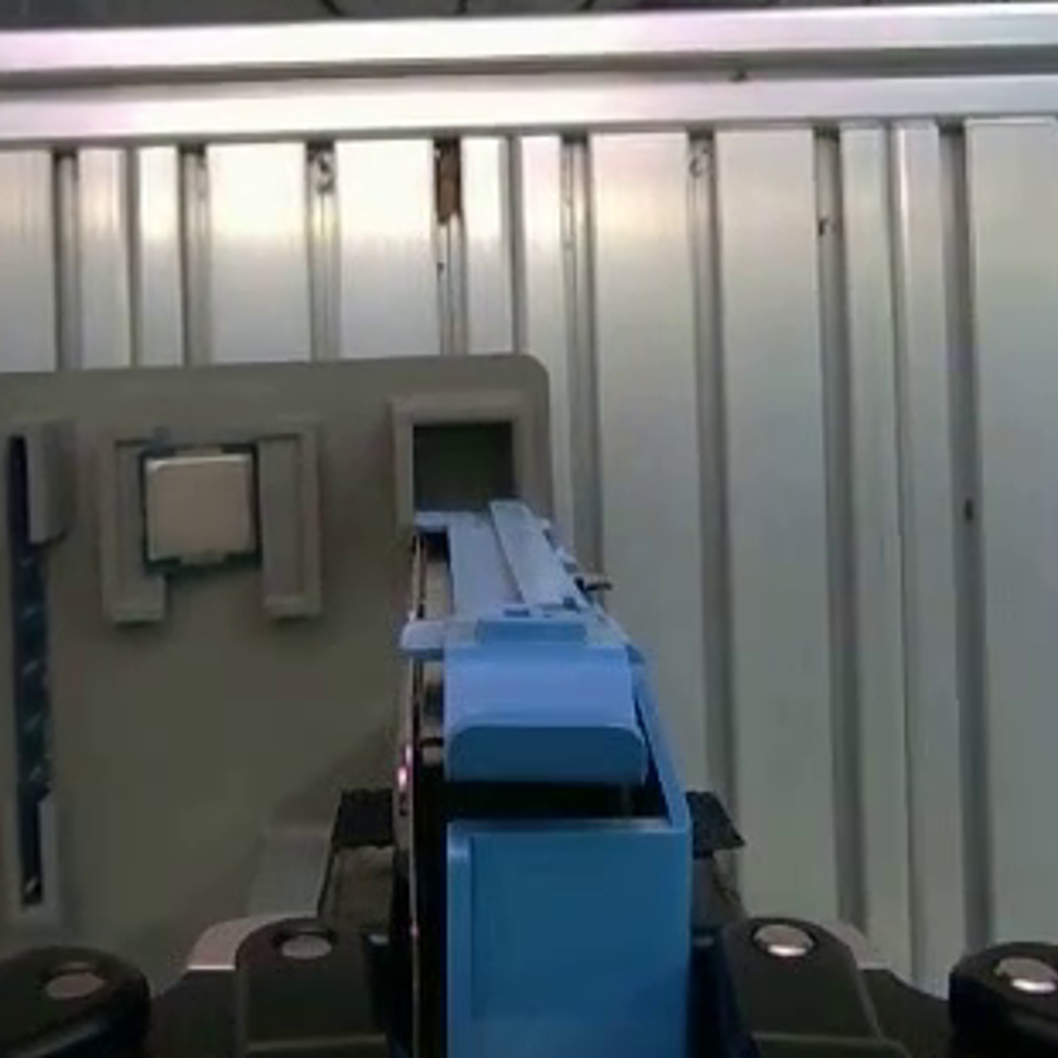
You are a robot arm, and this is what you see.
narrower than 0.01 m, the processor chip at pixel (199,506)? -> no
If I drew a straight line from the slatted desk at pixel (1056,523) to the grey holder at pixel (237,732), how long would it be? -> It comes to 0.264 m.
